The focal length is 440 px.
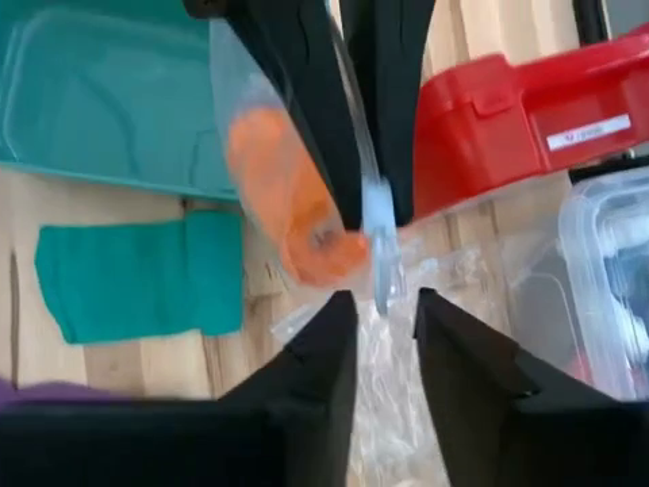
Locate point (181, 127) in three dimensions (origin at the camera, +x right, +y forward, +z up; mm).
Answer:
(-127, 395, 103)

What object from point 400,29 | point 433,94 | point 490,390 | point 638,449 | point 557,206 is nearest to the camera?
point 638,449

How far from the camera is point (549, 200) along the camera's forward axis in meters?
0.449

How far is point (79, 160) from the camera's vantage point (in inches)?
14.94

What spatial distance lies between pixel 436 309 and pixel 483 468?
0.105 ft

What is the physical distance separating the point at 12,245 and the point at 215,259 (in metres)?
0.168

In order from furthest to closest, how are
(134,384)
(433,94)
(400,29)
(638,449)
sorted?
(134,384) > (433,94) > (400,29) > (638,449)

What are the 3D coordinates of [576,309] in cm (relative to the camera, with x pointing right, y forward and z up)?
(17.3, 29.0, -4.5)

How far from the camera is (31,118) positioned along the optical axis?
0.378 meters

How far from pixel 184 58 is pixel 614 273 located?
392 millimetres

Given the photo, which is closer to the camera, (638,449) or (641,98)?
(638,449)

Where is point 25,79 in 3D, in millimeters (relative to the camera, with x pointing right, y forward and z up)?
(-254, 380, 140)

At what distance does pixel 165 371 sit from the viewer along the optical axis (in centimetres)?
37.9

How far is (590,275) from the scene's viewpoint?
282 mm

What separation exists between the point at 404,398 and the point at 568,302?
0.153 metres

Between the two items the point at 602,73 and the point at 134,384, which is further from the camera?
the point at 134,384

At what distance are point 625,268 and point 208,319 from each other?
314 mm

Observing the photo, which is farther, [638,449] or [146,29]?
[146,29]

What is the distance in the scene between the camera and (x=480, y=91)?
26.6 cm

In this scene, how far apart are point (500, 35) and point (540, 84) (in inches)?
9.12

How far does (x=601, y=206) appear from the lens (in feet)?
0.926

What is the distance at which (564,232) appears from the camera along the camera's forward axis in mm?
290

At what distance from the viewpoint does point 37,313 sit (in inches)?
14.55
